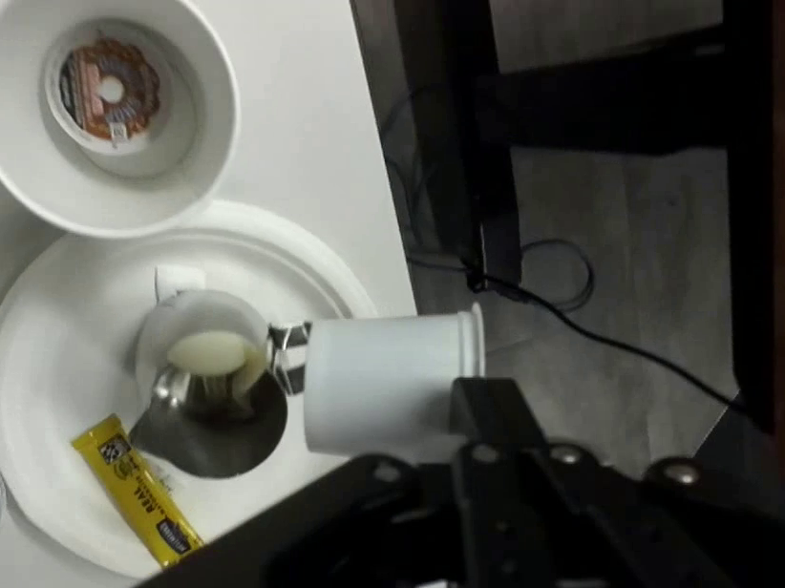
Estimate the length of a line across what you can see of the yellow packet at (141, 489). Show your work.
Physical size ≈ 2.7 cm
Endpoints: (118, 506), (156, 480)
Apparent size = √((156 - 118)² + (506 - 480)²) = 46 px
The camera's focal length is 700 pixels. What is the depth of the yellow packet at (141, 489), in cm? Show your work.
Distance from the camera = focal length · physical size / apparent size = 700 · 2.7 / 46 = 41.1 cm
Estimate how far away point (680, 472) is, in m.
0.120
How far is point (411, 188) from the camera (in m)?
1.226
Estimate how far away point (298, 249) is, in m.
0.392
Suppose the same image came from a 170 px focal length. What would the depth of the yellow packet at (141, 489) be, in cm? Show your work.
Distance from the camera = focal length · physical size / apparent size = 170 · 2.7 / 46 = 10.0 cm
